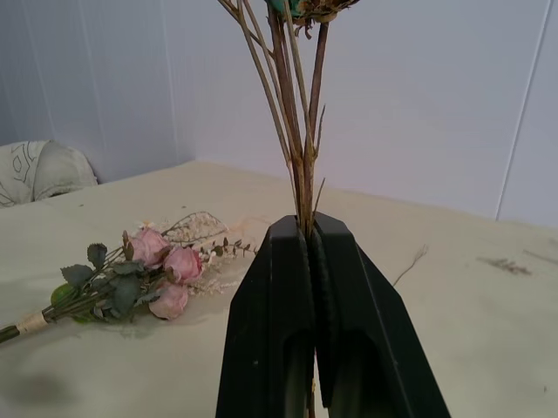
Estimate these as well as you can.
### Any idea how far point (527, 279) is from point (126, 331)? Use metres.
0.471 metres

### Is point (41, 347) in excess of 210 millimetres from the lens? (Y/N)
Y

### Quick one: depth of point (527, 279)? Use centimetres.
41.9 centimetres

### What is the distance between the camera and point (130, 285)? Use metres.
0.339 metres

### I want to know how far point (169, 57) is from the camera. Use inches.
33.3 inches

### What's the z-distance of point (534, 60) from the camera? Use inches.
19.1 inches

